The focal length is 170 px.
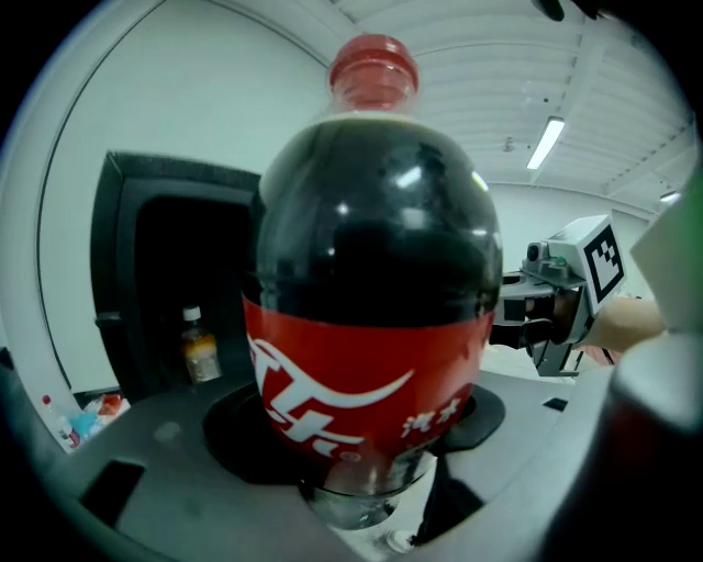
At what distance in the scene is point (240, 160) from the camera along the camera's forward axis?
52.4cm

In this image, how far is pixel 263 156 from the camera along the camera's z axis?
23.49 inches

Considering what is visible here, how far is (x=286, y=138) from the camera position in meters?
0.659

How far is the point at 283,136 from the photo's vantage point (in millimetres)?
645

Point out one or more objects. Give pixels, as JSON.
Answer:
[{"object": "big cola bottle", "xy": [374, 284]}]

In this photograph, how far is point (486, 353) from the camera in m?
1.359
